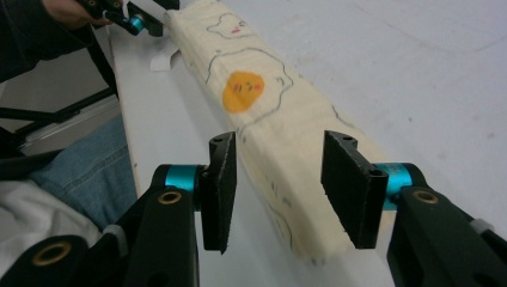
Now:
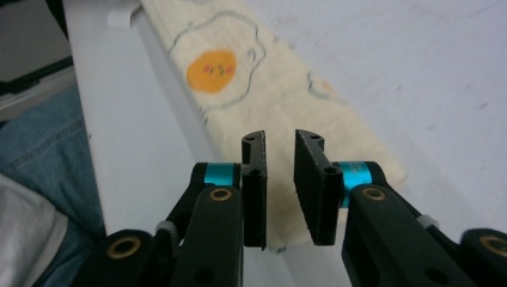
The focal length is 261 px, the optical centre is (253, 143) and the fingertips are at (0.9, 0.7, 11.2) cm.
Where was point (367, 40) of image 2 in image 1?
[380, 75]
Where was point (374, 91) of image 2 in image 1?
[388, 123]
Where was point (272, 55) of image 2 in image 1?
[298, 85]
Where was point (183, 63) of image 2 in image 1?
[218, 90]
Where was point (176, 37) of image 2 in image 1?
[209, 66]
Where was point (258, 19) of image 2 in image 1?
[282, 59]
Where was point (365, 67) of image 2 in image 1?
[378, 101]
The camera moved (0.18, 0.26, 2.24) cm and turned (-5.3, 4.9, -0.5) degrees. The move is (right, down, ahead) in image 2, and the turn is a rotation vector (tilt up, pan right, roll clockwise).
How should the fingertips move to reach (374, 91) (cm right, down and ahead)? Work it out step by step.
Same point in image 1: (388, 123)
Lens distortion: small
Without the rotation = (388, 123) rotated by (5.3, -4.9, 0.5) degrees = (362, 101)
Shift in x = 362 − 374 = -12 px
Pixels from centre = 362 − 253 = 109 px
Depth = (focal length × move right − pixels from centre × move ahead) ÷ shift = (261 × 0.18 − 109 × 2.24) ÷ (-12) = (46.98 − 244.16) ÷ (-12) = -197.18 ÷ (-12) = 16.4 cm
Right of the camera = (x − centre x) × depth ÷ focal length = (374 − 253) × 16.4 ÷ 261 = 7.6 cm
Down from the camera = (y − centre y) × depth ÷ focal length = (91 − 143) × 16.4 ÷ 261 = -3.3 cm
Offset = (right, down, depth) − fingertips = (7.6, -3.3, 16.4) − (0.9, 0.7, 11.2) = (6.7, -4.0, 5.2) cm
Would the fingertips close on that exact spot? no
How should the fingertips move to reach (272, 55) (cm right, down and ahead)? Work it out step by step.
Same point in image 1: (298, 85)
Lens distortion: small
Without the rotation = (298, 85) rotated by (5.3, -4.9, 0.5) degrees = (277, 60)
Shift in x = 277 − 272 = 5 px, too small to triangulate
Depth ≈ 18.4 cm
Right of the camera = (x − centre x) × depth ÷ focal length = (272 − 253) × 18.4 ÷ 261 = 1.3 cm
Down from the camera = (y − centre y) × depth ÷ focal length = (55 − 143) × 18.4 ÷ 261 = -6.2 cm
Offset = (right, down, depth) − fingertips = (1.3, -6.2, 18.4) − (0.9, 0.7, 11.2) = (0.4, -6.9, 7.2) cm
Would the fingertips close on that exact spot? no
